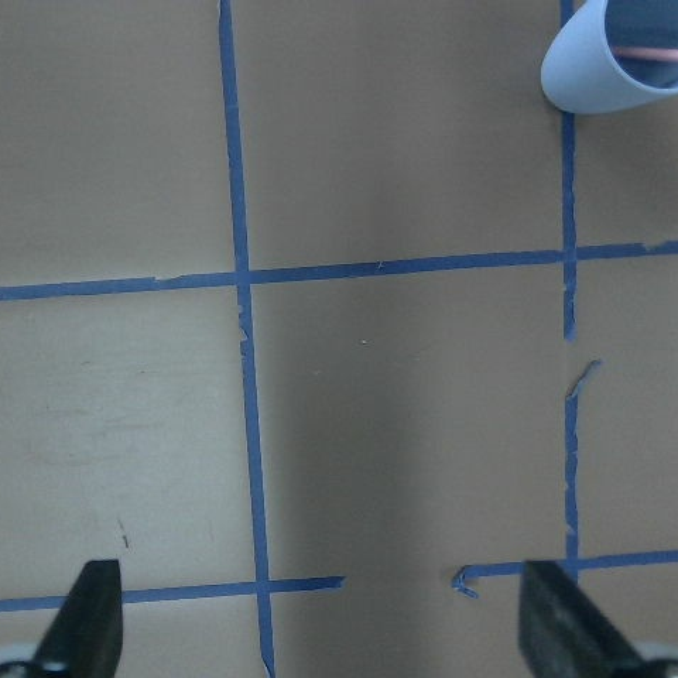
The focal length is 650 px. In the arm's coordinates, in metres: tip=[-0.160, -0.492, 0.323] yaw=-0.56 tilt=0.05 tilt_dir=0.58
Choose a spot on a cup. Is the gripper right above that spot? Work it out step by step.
Cup: at (586, 78)
Where the gripper would land: (276, 388)
Error right in the picture ~ 0.190 m
Error up in the picture ~ 0.198 m
Picture right, in the arm's axes = (cos(yaw), sin(yaw)) = (cos(-0.56), sin(-0.56)) = (0.847, -0.531)
Picture up, in the arm's axes = (-sin(yaw), cos(yaw)) = (0.531, 0.847)
Move = error right * picture right + error up * picture up = 0.190 * (0.847, -0.531) + 0.198 * (0.531, 0.847) = (0.266, 0.067) m
New position = tip + move = (-0.160, -0.492) + (0.266, 0.067) = (0.106, -0.425) m
Distance to move = sqrt(0.266**2 + 0.067**2) = 0.274 m
Lined up (within 0.02 m)? 0.274 >= 0.02, so no
